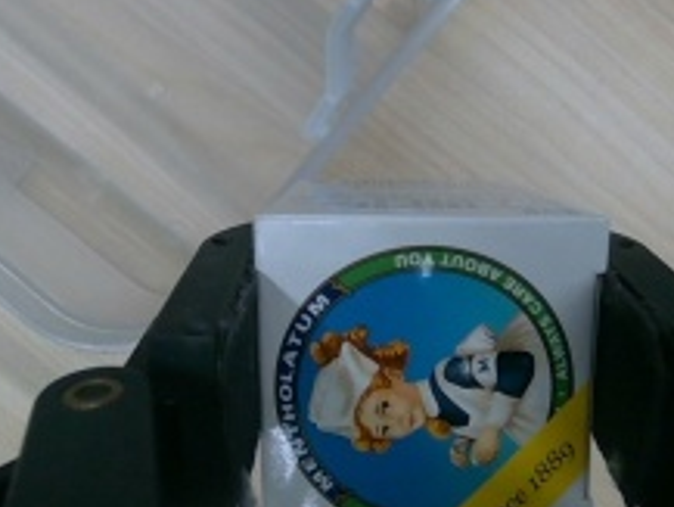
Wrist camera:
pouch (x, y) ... not in the image
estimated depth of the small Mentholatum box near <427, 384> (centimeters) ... 8.1
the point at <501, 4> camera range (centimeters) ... 29.5
